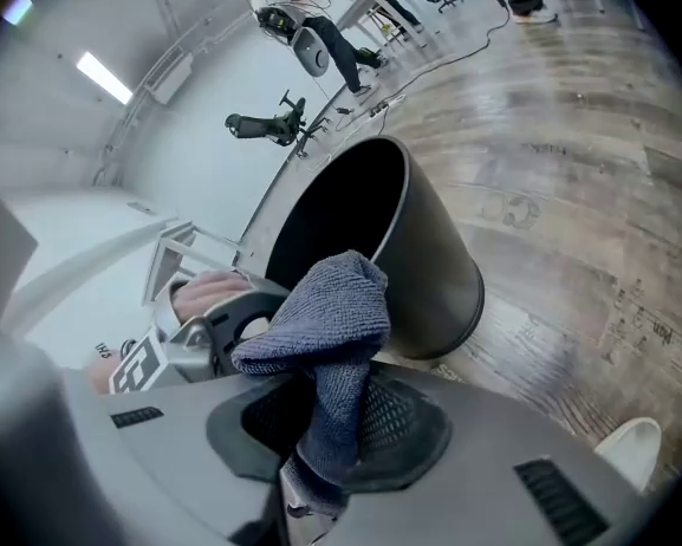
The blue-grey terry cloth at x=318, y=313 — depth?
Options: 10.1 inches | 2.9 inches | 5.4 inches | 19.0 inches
2.9 inches
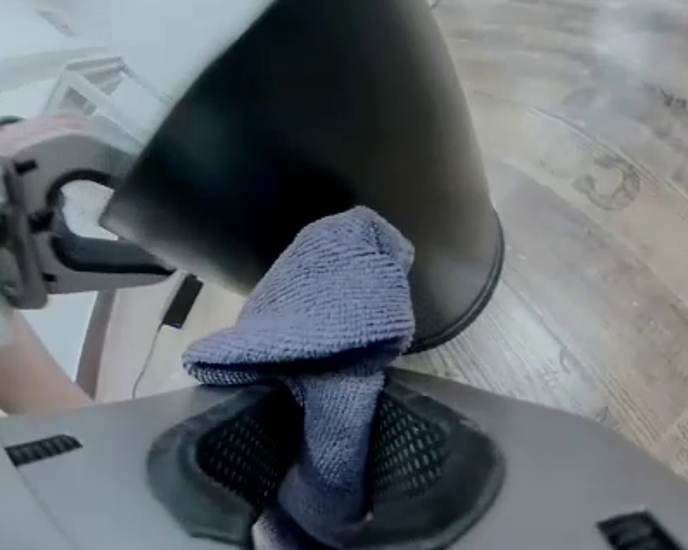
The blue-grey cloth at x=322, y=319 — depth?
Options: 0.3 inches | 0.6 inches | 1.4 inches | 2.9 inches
2.9 inches
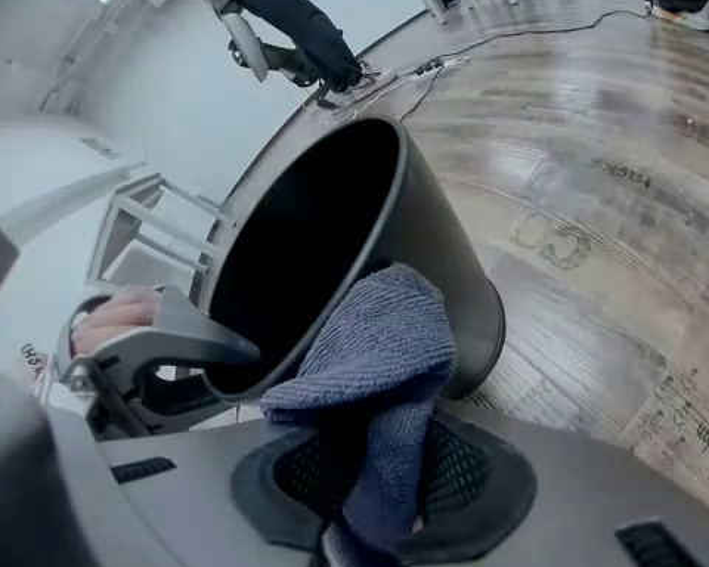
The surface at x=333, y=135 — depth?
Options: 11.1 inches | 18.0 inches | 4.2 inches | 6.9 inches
6.9 inches
